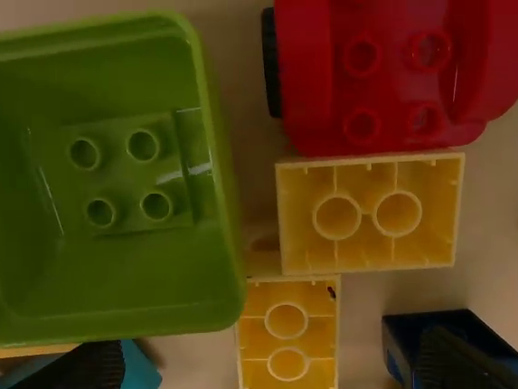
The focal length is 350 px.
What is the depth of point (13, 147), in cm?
9.7
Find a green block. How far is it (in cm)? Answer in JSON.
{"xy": [27, 227], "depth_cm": 9.8}
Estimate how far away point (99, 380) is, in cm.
8.2
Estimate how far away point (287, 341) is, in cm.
11.3
